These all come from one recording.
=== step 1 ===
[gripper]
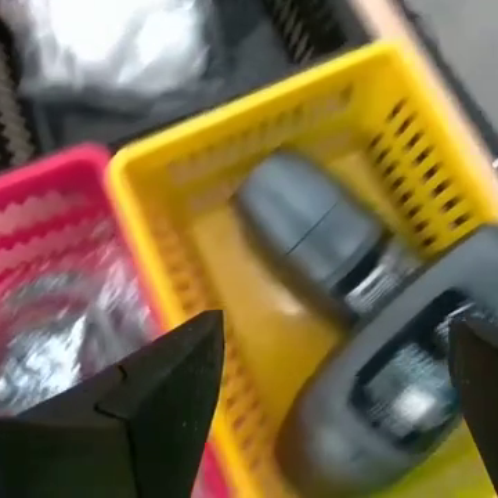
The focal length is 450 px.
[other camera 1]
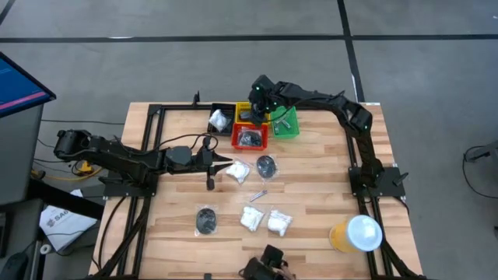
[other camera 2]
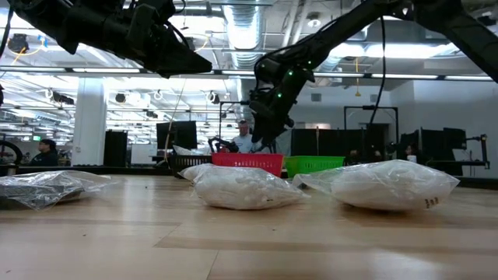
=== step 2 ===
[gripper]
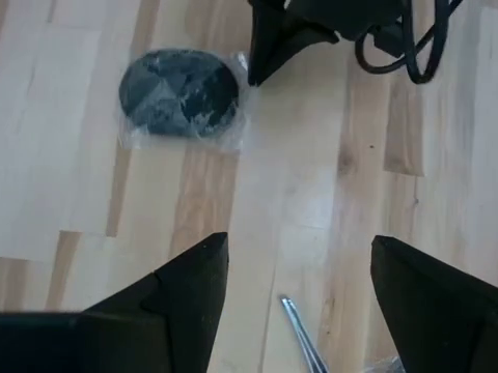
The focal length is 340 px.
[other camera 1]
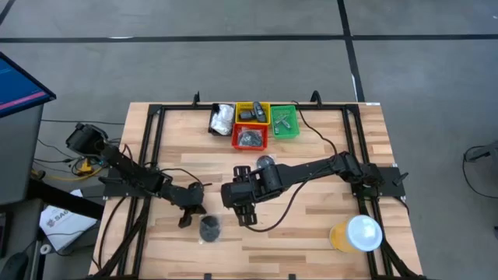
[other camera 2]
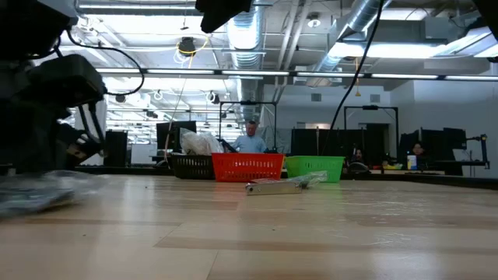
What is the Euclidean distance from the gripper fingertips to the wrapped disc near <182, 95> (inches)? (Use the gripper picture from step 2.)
8.2 inches

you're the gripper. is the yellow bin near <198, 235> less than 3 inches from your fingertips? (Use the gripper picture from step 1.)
no

